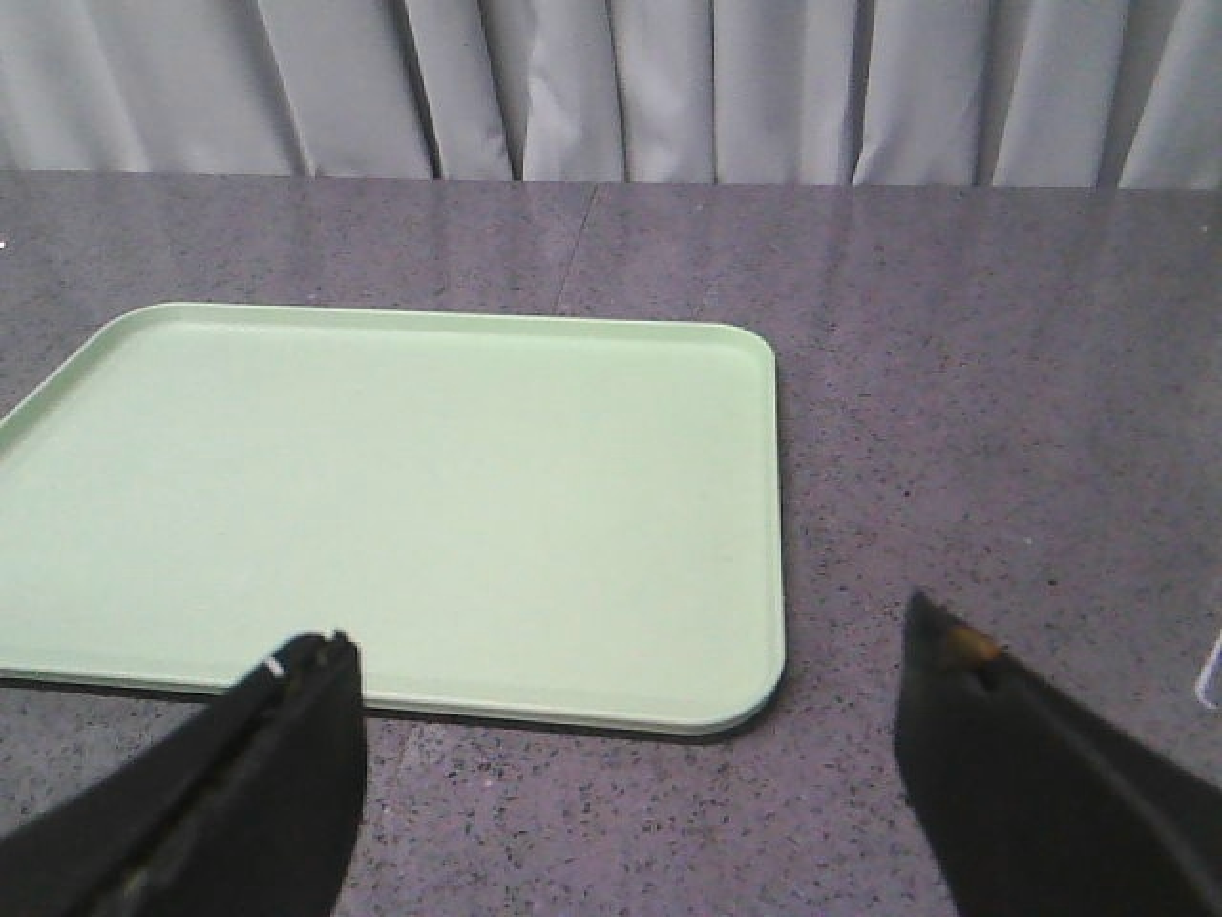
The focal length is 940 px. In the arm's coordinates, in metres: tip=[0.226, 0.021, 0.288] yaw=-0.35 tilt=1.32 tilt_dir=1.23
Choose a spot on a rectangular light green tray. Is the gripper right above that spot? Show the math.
Rectangular light green tray: pixel (524, 505)
Spot straight below the gripper: below the picture
Error right in the picture ≈ -0.051 m
Error up in the picture ≈ 0.247 m
Picture right, in the arm's axes = (cos(yaw), sin(yaw)) = (cos(-0.35), sin(-0.35)) = (0.939, -0.343)
Picture up, in the arm's axes = (-sin(yaw), cos(yaw)) = (0.343, 0.939)
Move = error right × picture right + error up × picture up = -0.051 × (0.939, -0.343) + 0.247 × (0.343, 0.939) = (0.037, 0.249) m
New position = tip + move = (0.226, 0.021) + (0.037, 0.249) = (0.263, 0.270) m
Length of the move = √(0.037² + 0.249²) = 0.252 m
Lined up (within 0.02 m)? 0.252 ≥ 0.02, so no
